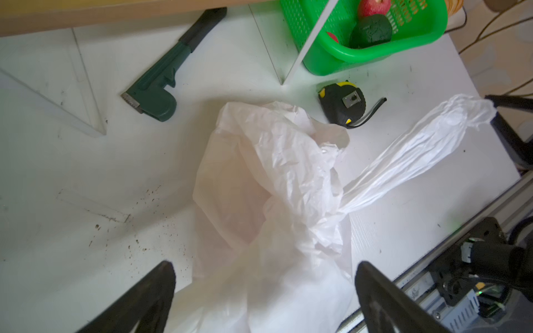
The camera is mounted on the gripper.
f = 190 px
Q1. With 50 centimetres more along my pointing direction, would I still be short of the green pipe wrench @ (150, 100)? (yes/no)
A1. no

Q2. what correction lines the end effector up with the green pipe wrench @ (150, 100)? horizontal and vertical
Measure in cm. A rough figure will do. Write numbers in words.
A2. left fifteen centimetres / up five centimetres

